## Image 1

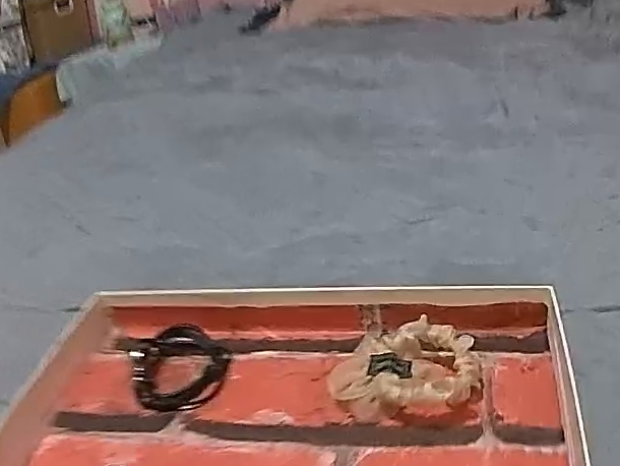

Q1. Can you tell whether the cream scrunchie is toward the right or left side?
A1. right

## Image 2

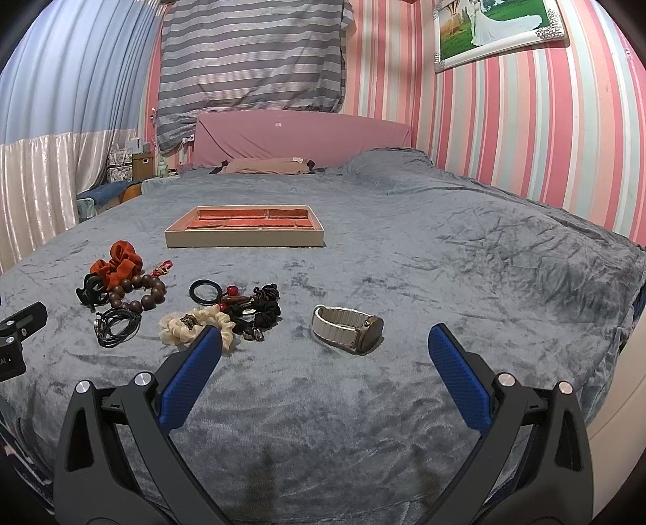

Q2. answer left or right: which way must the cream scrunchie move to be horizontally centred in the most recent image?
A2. right

